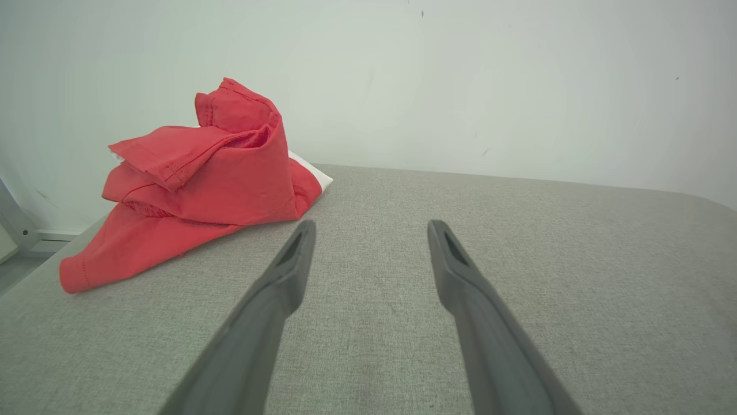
> Please compute the straight-line distance between point <238, 174> and point <429, 110>. (Unit: cm) Answer in JSON.
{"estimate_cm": 42}
> Which would the camera see as farther away: point <238, 174> or point <152, 97>? Answer in JSON.
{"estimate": "point <152, 97>"}
> How far would I have to move to get from point <152, 97> to point <542, 131> in a straight line? (Unit: cm) Answer in JSON.
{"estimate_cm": 79}
> Guess how far point <542, 131> is from the lens. (Unit: cm) Answer in JSON.
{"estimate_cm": 59}
